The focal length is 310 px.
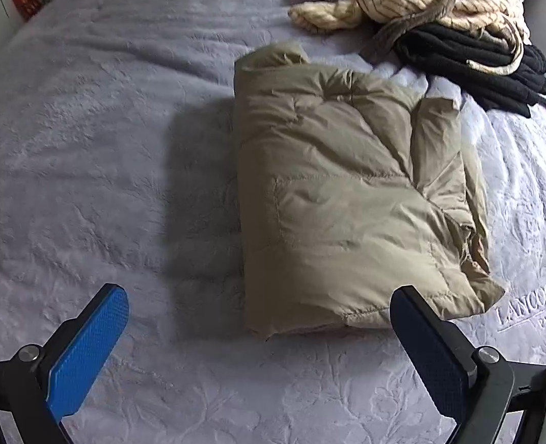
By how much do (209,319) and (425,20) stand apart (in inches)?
24.59

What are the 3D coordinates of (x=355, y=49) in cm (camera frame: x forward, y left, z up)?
(57.3, -17.8, 35.6)

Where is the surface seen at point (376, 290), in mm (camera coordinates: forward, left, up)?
(247, -85, -57)

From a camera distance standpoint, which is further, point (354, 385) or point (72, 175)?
point (72, 175)

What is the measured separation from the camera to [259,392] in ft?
0.95

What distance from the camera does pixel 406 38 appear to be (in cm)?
49.9

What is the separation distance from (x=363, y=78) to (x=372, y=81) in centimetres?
1.2

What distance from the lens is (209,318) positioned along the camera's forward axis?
32.7cm

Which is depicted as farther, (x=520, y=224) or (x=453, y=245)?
(x=520, y=224)

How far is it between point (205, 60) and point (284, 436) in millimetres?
604

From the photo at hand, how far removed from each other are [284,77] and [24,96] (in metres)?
0.60

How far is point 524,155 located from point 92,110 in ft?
2.60

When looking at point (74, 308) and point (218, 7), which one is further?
point (218, 7)

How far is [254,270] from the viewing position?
0.28 metres

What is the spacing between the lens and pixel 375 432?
264 millimetres

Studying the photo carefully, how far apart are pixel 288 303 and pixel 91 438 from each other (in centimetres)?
27.2

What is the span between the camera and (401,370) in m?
0.30

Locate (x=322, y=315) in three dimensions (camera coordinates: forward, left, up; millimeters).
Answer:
(245, -40, -75)

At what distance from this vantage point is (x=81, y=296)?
329 millimetres

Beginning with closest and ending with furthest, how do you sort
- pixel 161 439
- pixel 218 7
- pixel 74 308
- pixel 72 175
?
pixel 161 439 → pixel 74 308 → pixel 72 175 → pixel 218 7

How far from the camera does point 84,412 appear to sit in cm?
25.8

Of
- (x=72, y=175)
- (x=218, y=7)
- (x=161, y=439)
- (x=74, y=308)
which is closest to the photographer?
(x=161, y=439)

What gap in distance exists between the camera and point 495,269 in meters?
0.33
